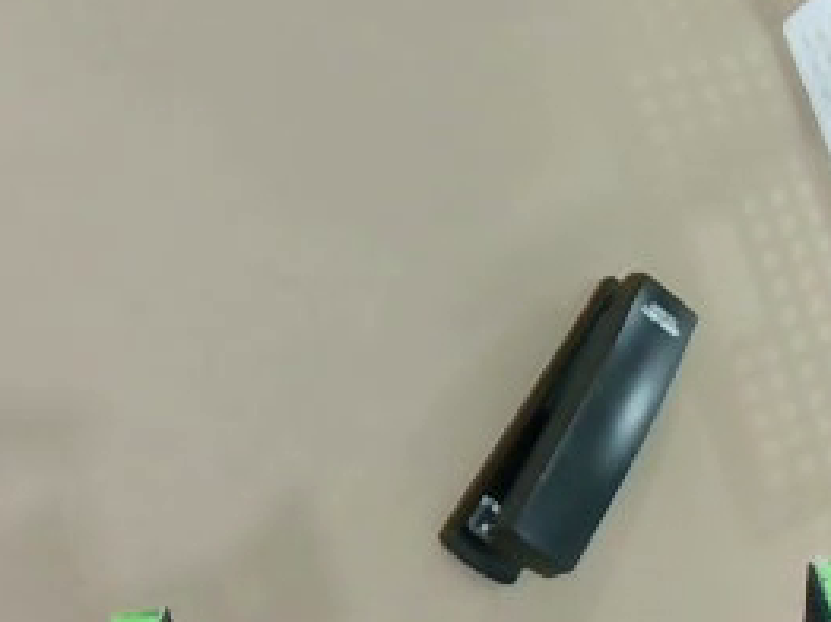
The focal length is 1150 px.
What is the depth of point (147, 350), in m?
0.39
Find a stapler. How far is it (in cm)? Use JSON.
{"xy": [572, 433], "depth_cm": 37.7}
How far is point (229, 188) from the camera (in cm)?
40.6
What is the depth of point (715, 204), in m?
0.45
